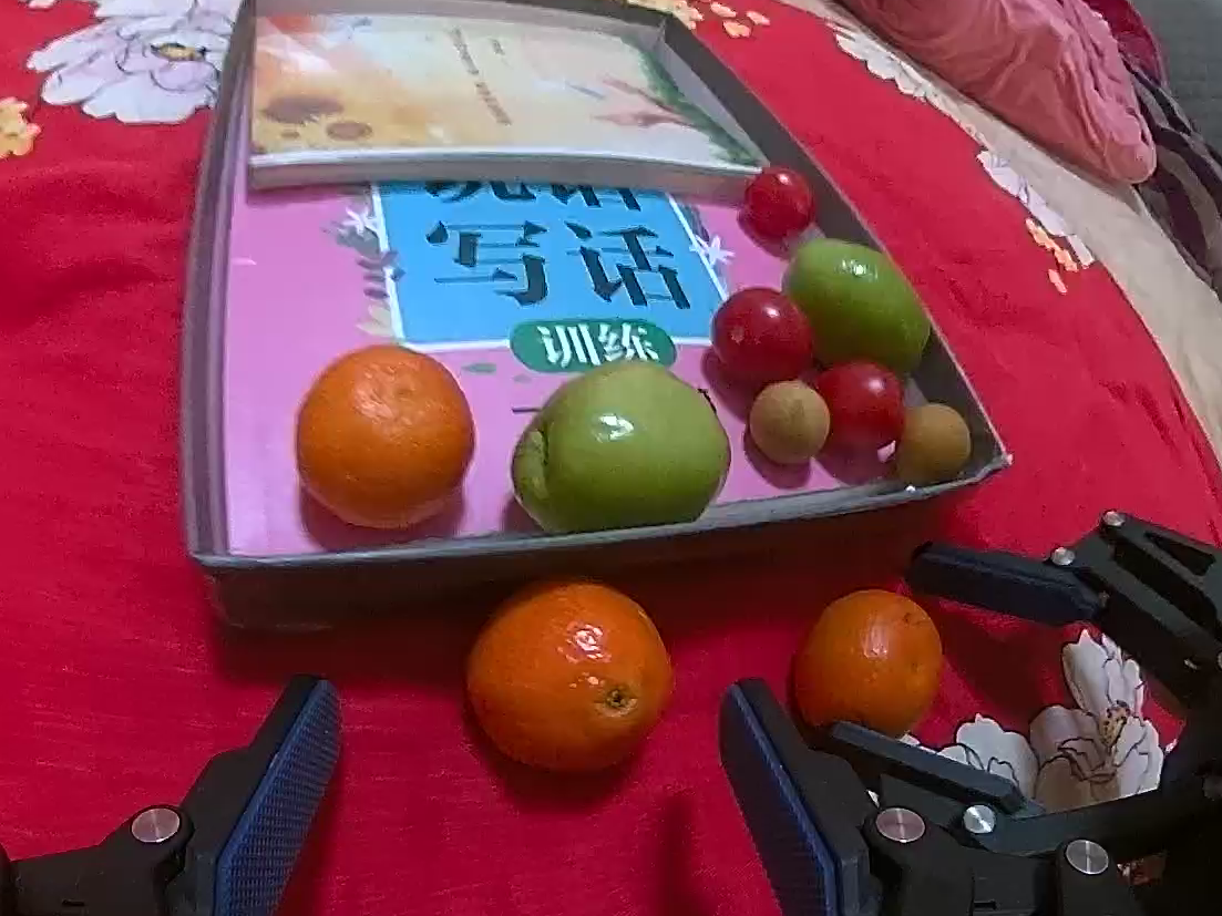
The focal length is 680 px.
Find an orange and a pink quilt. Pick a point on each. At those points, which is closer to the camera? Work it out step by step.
Orange: at (571, 672), depth: about 12.1 cm
Pink quilt: at (1026, 63), depth: about 46.5 cm
Comparison: 12.1 < 46.5
Closer to the camera: orange
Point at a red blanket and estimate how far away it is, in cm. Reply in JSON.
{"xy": [10, 438], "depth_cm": 14.0}
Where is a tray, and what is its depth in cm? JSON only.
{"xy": [281, 563], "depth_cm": 10.9}
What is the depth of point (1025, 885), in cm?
6.1
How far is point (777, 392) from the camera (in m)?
0.179
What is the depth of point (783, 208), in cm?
23.5
